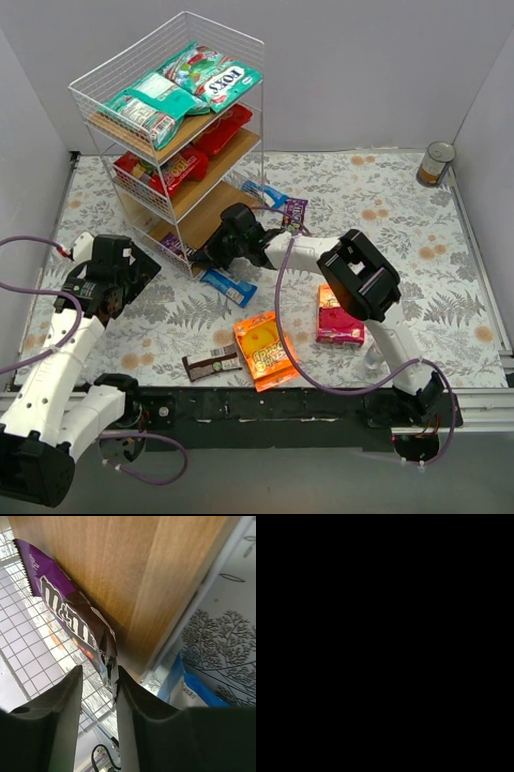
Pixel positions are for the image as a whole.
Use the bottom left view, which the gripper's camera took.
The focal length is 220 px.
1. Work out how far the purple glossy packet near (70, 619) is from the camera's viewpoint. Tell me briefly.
The camera is separated from the purple glossy packet near (70, 619) by 5.8 in.
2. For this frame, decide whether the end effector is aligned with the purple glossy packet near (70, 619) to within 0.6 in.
No
